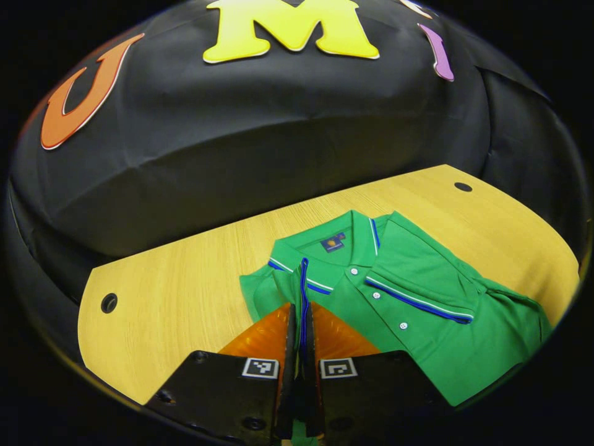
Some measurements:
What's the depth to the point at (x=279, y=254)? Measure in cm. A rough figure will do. It's about 26 cm away.
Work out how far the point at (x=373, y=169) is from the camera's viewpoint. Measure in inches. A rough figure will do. That's 16 in.
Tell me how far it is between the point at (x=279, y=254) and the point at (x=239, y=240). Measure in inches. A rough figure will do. Close to 3 in.
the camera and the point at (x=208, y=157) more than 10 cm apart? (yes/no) yes
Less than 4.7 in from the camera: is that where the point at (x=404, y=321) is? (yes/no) no
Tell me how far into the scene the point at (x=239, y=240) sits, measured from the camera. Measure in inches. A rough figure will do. It's roughly 12 in from the lens.
